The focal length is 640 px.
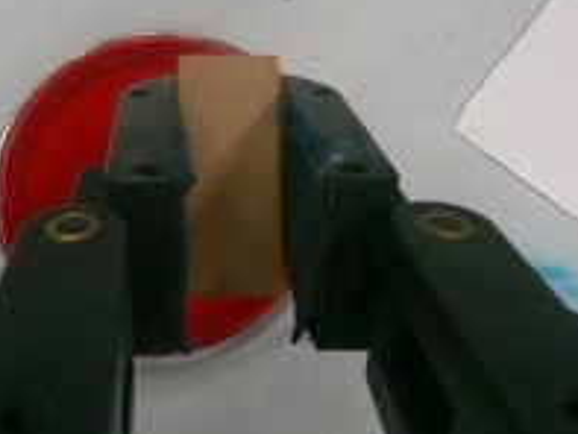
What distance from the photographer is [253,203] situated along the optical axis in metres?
0.10

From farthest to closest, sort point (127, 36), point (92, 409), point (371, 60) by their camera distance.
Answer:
point (371, 60)
point (127, 36)
point (92, 409)

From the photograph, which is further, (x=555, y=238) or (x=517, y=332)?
(x=555, y=238)

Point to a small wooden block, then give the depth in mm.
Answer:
(230, 165), 101 mm

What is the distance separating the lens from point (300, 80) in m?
0.11

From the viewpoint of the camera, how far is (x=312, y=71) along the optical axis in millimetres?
168

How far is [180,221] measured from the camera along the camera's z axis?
8.2 centimetres

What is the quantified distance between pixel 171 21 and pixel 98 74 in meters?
0.03

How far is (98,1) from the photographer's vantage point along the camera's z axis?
0.542 feet

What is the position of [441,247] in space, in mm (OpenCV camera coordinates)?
(17, 3, 78)

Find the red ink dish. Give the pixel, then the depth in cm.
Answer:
[68,151], 14.5 cm

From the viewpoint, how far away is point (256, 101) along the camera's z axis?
101 millimetres

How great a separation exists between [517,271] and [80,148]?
104mm

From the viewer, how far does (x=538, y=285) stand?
73 millimetres

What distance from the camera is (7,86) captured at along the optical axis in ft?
0.52

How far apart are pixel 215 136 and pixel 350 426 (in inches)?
3.35

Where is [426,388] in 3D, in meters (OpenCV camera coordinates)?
(0.015, 0.020, 0.078)

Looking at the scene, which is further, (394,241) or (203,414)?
(203,414)
